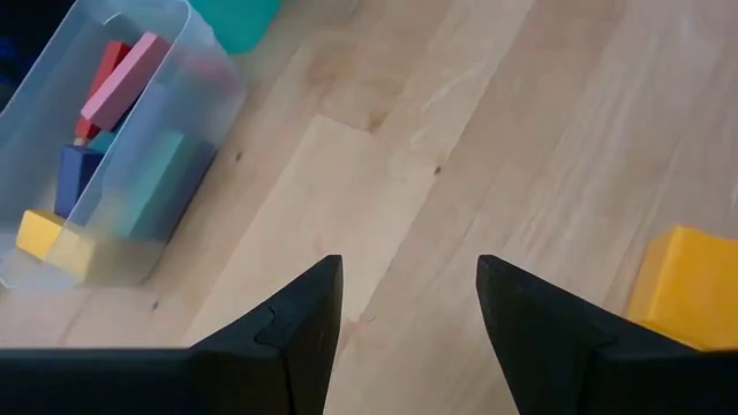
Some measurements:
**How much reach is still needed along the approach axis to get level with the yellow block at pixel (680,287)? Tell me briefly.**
1.5 cm along the approach axis.

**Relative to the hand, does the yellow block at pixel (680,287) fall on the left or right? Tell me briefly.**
Right.

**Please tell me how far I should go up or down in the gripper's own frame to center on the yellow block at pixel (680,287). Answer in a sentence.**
Nudge it 1.3 cm down.

